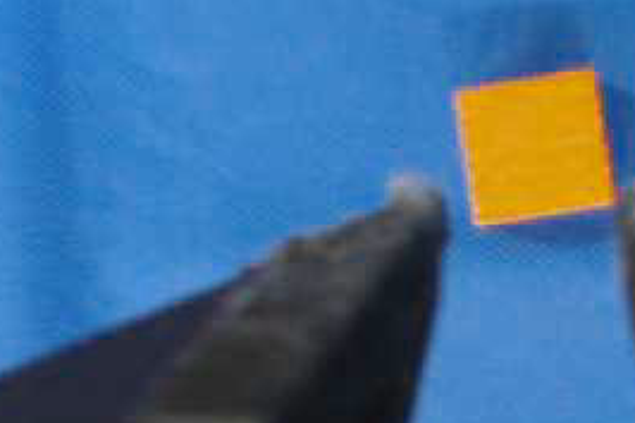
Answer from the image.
Hey, how wide's the block seen at x=533, y=130 in cm?
Approx. 2.6 cm
How far away from the viewer does the block seen at x=533, y=130 sit in cm?
Approx. 27.6 cm
